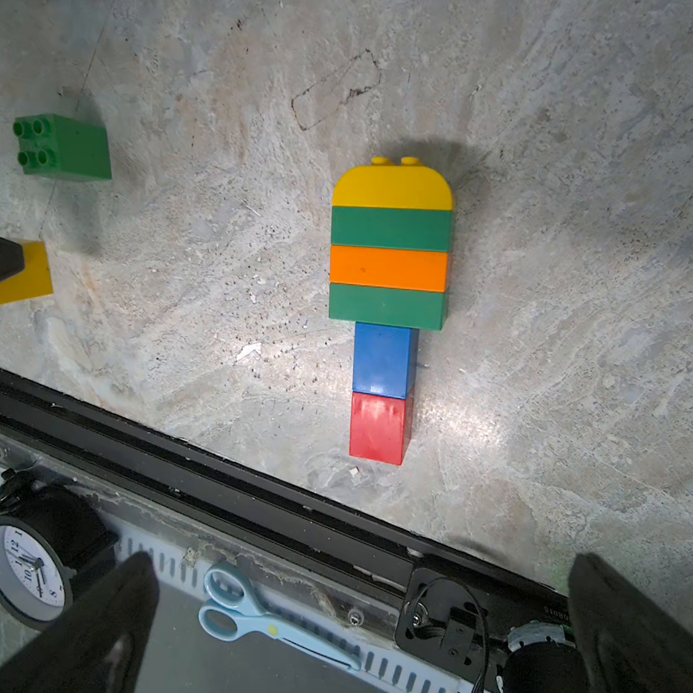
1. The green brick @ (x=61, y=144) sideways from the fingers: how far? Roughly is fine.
Left by 7 in.
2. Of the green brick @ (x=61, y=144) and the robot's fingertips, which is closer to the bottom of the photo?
The robot's fingertips.
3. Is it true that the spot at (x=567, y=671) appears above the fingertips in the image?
No.
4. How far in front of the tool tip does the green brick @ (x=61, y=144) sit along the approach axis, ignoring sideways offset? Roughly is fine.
About 9 in.
